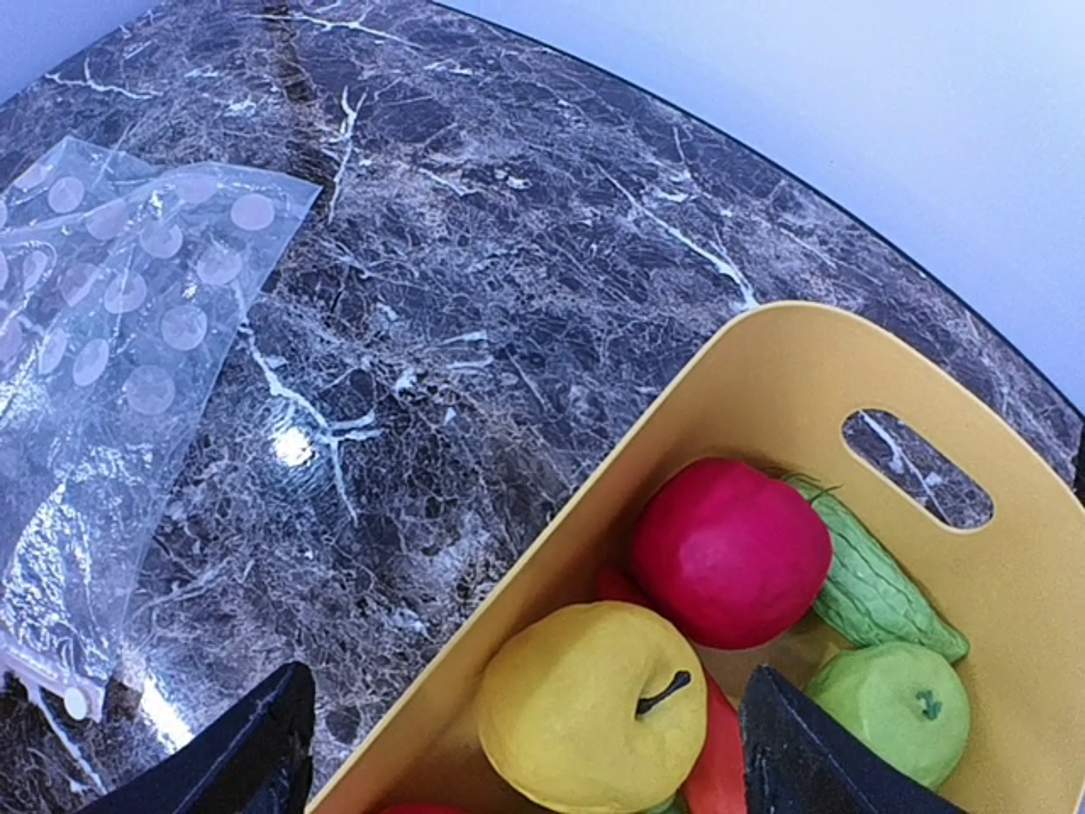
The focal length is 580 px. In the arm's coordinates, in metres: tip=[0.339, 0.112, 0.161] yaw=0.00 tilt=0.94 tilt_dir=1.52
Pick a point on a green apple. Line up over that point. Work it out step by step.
Green apple: at (894, 694)
Spot straight below the gripper: (511, 700)
Offset right in the image ≈ 0.141 m
Offset up in the image ≈ -0.011 m
Image right, in the arm's axes = (cos(yaw), sin(yaw)) = (cos(0.00), sin(0.00)) = (1.000, 0.000)
Image up, in the arm's axes = (-sin(yaw), cos(yaw)) = (0.000, 1.000)
Move = offset right * image right + offset up * image up = 0.141 * (1.000, 0.000) + (-0.011) * (0.000, 1.000) = (0.141, -0.011) m
Target = tip + move = (0.339, 0.112) + (0.141, -0.011) = (0.480, 0.101) m
Length of the move = sqrt(0.141^2 + (-0.011)^2) = 0.141 m
Lined up to begin with (within 0.02 m)? 0.141 >= 0.02, so no
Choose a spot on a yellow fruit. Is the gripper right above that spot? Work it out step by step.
Yellow fruit: at (563, 730)
Spot straight below the gripper: (511, 700)
Offset right in the image ≈ 0.015 m
Offset up in the image ≈ -0.008 m
Image right, in the arm's axes = (cos(yaw), sin(yaw)) = (cos(0.00), sin(0.00)) = (1.000, 0.000)
Image up, in the arm's axes = (-sin(yaw), cos(yaw)) = (0.000, 1.000)
Move = offset right * image right + offset up * image up = 0.015 * (1.000, 0.000) + (-0.008) * (0.000, 1.000) = (0.015, -0.008) m
Target = tip + move = (0.339, 0.112) + (0.015, -0.008) = (0.354, 0.104) m
Length of the move = sqrt(0.015^2 + (-0.008)^2) = 0.017 m
Lined up (within 0.02 m)? 0.017 < 0.02, so yes
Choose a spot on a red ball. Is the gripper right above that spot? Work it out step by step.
Red ball: at (733, 550)
Spot straight below the gripper: (511, 700)
Offset right in the image ≈ 0.075 m
Offset up in the image ≈ 0.047 m
Image right, in the arm's axes = (cos(yaw), sin(yaw)) = (cos(0.00), sin(0.00)) = (1.000, 0.000)
Image up, in the arm's axes = (-sin(yaw), cos(yaw)) = (0.000, 1.000)
Move = offset right * image right + offset up * image up = 0.075 * (1.000, 0.000) + 0.047 * (0.000, 1.000) = (0.075, 0.047) m
Target = tip + move = (0.339, 0.112) + (0.075, 0.047) = (0.414, 0.159) m
Length of the move = sqrt(0.075^2 + 0.047^2) = 0.089 m
Lined up (within 0.02 m)? 0.089 >= 0.02, so no
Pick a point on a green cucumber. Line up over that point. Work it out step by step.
Green cucumber: at (868, 601)
Spot straight below the gripper: (511, 700)
Offset right in the image ≈ 0.155 m
Offset up in the image ≈ 0.030 m
Image right, in the arm's axes = (cos(yaw), sin(yaw)) = (cos(0.00), sin(0.00)) = (1.000, 0.000)
Image up, in the arm's axes = (-sin(yaw), cos(yaw)) = (0.000, 1.000)
Move = offset right * image right + offset up * image up = 0.155 * (1.000, 0.000) + 0.030 * (0.000, 1.000) = (0.155, 0.030) m
Target = tip + move = (0.339, 0.112) + (0.155, 0.030) = (0.494, 0.142) m
Length of the move = sqrt(0.155^2 + 0.030^2) = 0.158 m
Lined up to begin with (within 0.02 m)? 0.158 >= 0.02, so no
